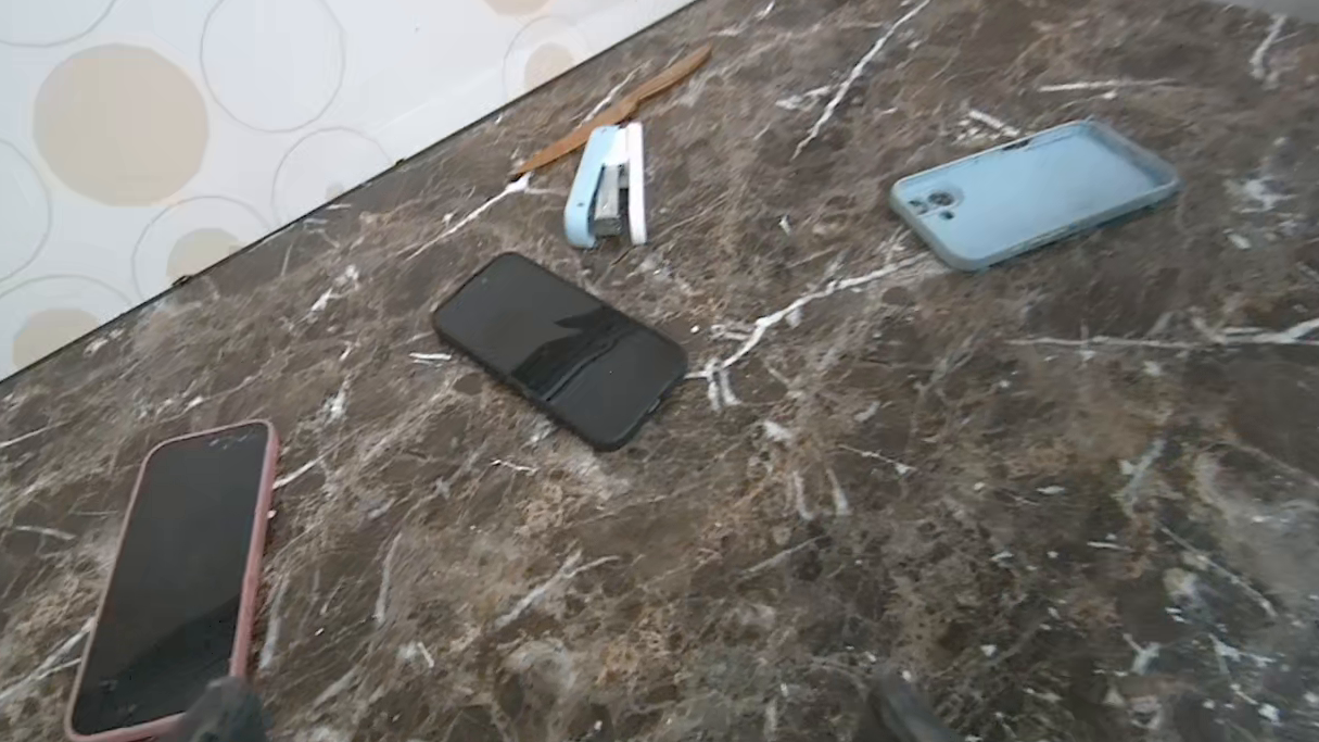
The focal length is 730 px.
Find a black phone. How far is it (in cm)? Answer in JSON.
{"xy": [558, 349], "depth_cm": 41.6}
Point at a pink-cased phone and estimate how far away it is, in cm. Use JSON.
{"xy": [175, 575], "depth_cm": 35.4}
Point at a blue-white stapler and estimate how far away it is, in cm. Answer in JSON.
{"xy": [609, 197], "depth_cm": 48.0}
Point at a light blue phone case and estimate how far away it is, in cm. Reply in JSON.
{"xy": [1032, 191], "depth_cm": 44.6}
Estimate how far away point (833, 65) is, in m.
0.585
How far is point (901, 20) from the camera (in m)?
0.613
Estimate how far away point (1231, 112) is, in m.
0.470
